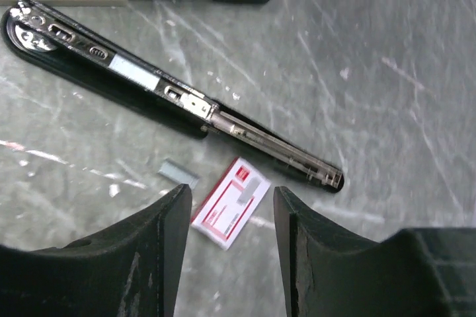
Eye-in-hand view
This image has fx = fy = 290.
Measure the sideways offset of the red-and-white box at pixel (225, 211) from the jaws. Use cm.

left: 0.9 cm

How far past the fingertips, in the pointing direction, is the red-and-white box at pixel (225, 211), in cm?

3.8 cm

